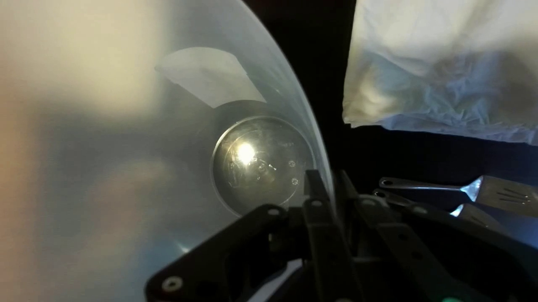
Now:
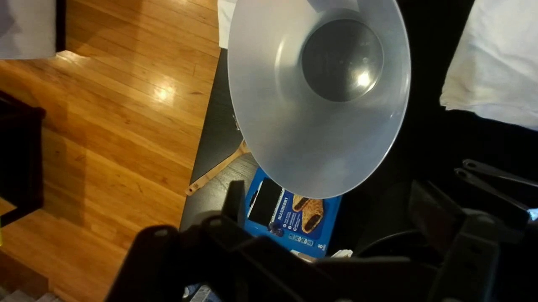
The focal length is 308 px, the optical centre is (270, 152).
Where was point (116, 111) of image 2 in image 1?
out of view
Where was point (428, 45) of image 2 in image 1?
[317, 55]
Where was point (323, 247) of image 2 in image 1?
out of view
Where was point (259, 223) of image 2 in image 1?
out of view
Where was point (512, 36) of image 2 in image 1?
[402, 36]
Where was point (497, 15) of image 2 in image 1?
[383, 13]
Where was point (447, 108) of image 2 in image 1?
[353, 125]
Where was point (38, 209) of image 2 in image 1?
out of view
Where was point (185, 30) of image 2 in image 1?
out of view
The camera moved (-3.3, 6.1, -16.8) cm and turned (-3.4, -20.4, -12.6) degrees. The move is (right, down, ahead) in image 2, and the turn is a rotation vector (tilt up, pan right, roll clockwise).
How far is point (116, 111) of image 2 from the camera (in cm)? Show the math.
In image 1: out of view, so can't triangulate
Depth by eye: about 174.3 cm
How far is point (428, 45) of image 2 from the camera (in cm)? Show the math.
In image 1: (317, 55)
Lens distortion: small
Without the rotation = (317, 55) rotated by (3.4, 20.4, 12.6) degrees = (470, 47)
Parallax in x = 470 - 428 = 42 px
Pixels from centre = 470 - 270 = 200 px
Depth = (focal length * move right - pixels from centre * move ahead) / parallax = (308 * (-3.3) - 200 * (-16.8)) / 42 = (-1016.4 - (-3360)) / 42 = 2343.6 / 42 = 55.8 cm
